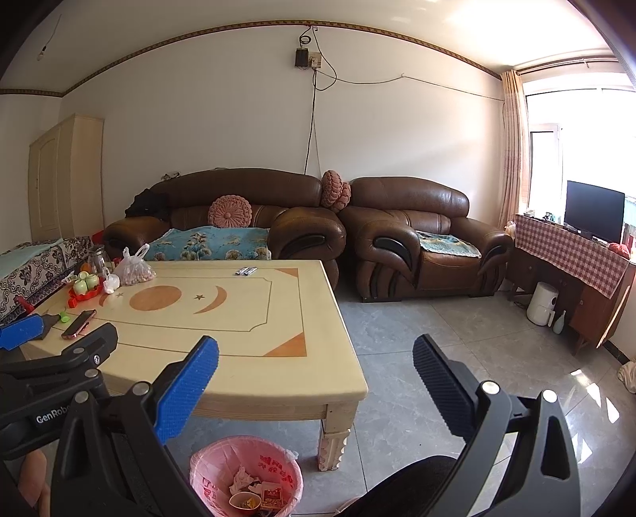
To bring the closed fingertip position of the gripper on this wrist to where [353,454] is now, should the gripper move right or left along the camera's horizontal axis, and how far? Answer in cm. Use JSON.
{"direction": "right", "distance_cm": 13.3}

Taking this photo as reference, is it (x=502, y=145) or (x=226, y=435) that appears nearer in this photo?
(x=226, y=435)

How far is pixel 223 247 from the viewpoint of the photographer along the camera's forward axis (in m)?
1.476

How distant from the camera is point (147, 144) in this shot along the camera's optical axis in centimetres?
190.2

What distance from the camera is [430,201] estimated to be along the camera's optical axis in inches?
81.48

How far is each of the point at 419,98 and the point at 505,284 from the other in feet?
6.946

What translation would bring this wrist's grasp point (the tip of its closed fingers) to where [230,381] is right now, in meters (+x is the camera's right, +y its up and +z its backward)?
(-0.172, -0.193, -0.311)

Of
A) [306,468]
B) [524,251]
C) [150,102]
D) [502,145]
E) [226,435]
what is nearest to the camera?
[306,468]

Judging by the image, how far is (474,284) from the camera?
168.2 cm

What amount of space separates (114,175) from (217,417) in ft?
9.612

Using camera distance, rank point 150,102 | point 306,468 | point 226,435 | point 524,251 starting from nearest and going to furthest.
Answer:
point 306,468
point 226,435
point 524,251
point 150,102

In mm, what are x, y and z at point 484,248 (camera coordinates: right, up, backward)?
(1365, 158, -1623)

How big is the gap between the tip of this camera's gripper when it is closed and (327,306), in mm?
625

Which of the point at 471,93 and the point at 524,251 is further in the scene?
the point at 471,93

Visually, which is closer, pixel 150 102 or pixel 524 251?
pixel 524 251

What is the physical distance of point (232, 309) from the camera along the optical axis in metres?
0.703

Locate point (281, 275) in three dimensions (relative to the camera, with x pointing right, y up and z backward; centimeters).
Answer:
(-13.2, -2.8, -96.5)

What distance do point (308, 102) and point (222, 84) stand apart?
91.3 cm

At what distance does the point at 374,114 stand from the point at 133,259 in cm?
231.8

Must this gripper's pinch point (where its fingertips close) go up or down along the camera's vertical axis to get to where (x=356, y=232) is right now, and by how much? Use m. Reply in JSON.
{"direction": "up", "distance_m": 0.276}

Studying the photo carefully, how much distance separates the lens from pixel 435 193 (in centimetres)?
207.4

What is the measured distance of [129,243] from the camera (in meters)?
1.396

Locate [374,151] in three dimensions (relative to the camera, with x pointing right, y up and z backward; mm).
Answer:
(581, 1132, -2136)

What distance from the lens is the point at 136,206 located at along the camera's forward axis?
1636 mm

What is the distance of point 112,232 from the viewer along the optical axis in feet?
4.449

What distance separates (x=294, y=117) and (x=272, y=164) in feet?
1.708

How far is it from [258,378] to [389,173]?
227.6cm
